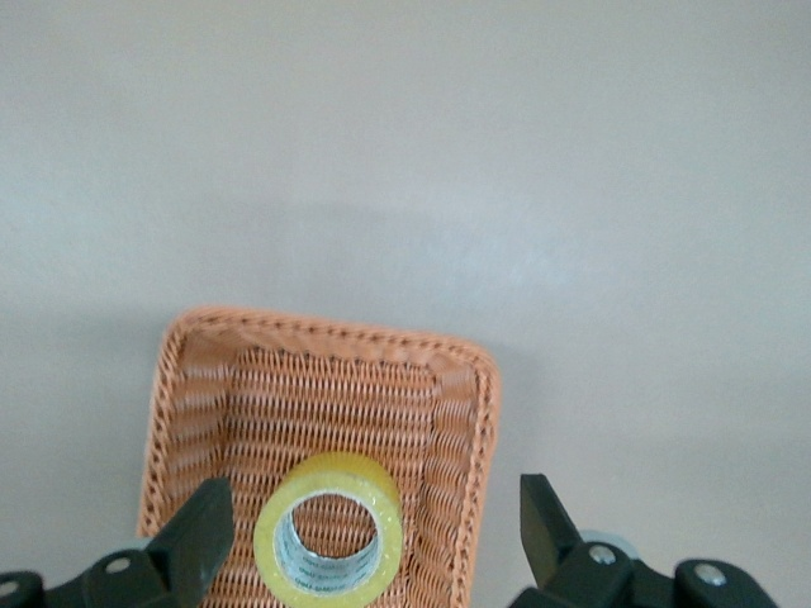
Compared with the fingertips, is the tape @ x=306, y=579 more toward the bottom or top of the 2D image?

Bottom

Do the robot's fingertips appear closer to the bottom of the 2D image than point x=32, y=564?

No

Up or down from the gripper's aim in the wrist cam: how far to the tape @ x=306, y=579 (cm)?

18 centimeters down

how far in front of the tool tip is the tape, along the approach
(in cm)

~20 centimeters

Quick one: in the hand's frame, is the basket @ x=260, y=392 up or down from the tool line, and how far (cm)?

4 centimeters down

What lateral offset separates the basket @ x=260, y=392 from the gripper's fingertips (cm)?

11 centimeters left

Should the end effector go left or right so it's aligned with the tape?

Left

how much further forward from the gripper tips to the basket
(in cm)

~24 centimeters

